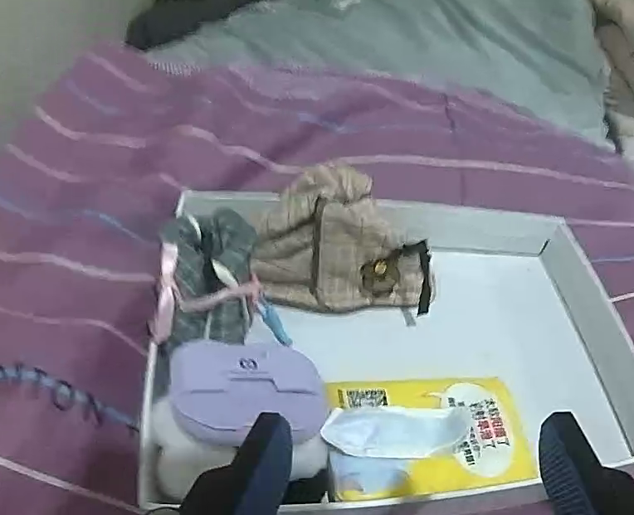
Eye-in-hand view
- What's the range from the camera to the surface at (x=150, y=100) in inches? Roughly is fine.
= 15
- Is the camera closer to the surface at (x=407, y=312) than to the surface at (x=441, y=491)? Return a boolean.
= False
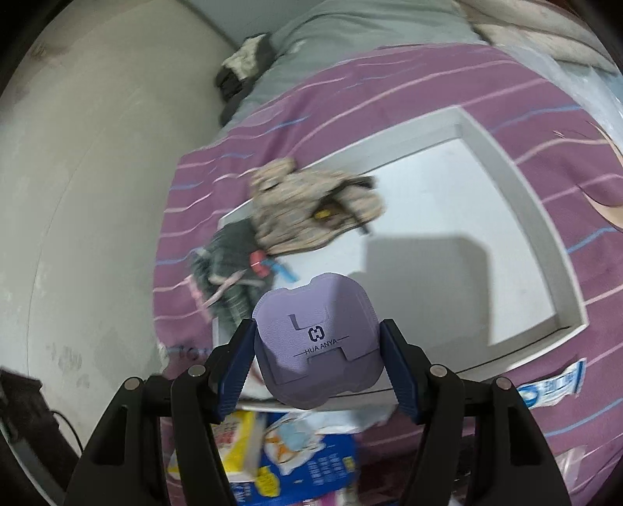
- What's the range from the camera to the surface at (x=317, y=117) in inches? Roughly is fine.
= 9
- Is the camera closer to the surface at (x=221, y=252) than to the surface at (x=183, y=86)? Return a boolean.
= True
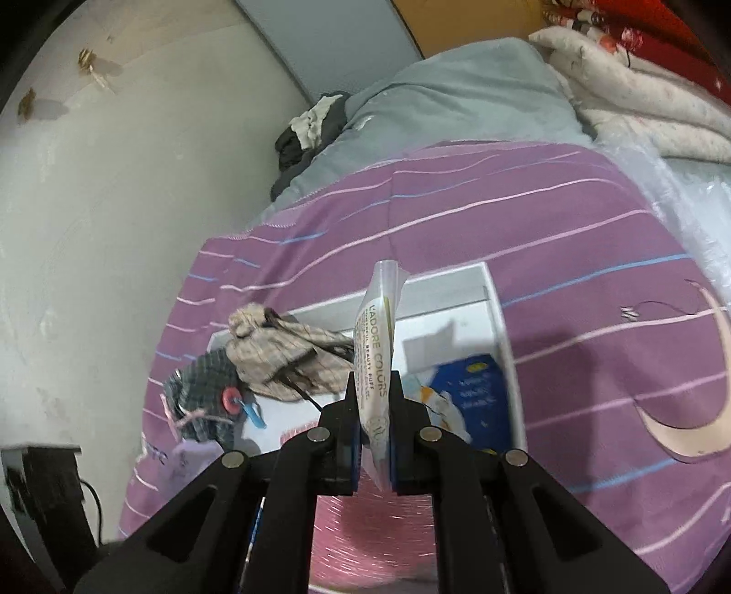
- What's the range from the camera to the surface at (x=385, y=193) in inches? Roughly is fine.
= 10
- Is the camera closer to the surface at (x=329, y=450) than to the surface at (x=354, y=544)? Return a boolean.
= True
